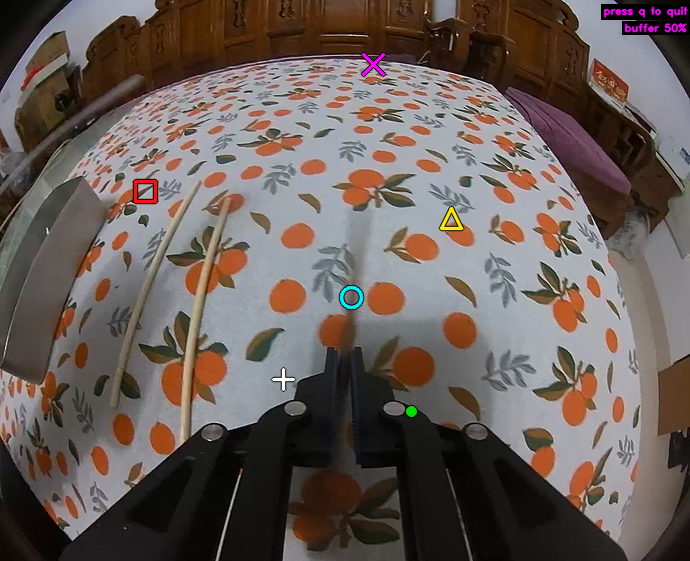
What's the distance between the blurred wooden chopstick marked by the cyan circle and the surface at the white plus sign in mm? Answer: 57 millimeters.
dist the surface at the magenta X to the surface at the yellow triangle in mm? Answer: 432 millimeters.
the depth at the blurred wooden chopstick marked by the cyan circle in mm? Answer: 146 millimeters.
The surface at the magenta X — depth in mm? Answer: 371 millimeters.
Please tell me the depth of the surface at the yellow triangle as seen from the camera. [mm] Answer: 174 millimeters.
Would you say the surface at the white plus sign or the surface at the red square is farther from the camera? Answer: The surface at the red square.
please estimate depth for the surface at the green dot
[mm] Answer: 78 millimeters.
